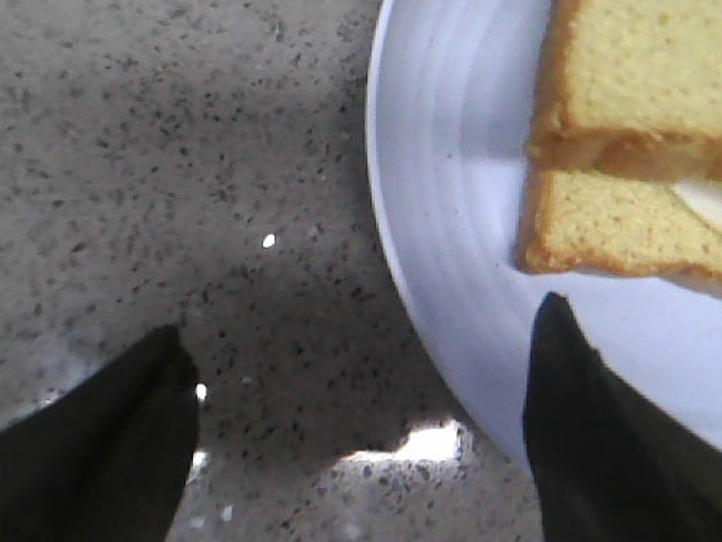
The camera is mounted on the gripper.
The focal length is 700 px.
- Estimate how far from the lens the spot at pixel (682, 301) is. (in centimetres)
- Approximately 20.9 cm.
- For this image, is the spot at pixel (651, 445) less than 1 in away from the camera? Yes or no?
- no
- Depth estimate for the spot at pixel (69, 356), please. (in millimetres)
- I'd say 195 mm.
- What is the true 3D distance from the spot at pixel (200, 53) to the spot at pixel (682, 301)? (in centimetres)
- About 16.0 cm apart.
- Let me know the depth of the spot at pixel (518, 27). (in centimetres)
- Roughly 20.8 cm.
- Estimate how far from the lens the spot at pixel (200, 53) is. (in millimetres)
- Looks like 203 mm.
